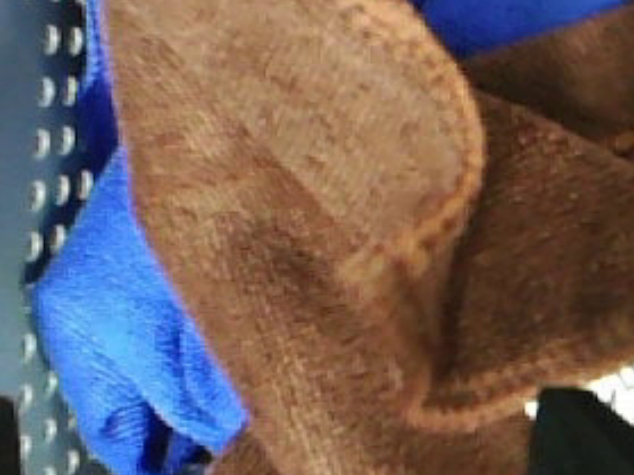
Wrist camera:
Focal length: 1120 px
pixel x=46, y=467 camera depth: 23.4 centimetres.
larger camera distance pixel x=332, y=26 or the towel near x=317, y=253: The towel near x=317, y=253.
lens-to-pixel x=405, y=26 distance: 13.2 centimetres.
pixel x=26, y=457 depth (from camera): 22.5 centimetres.
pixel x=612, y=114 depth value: 17.1 centimetres.
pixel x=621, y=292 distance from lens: 14.8 centimetres.
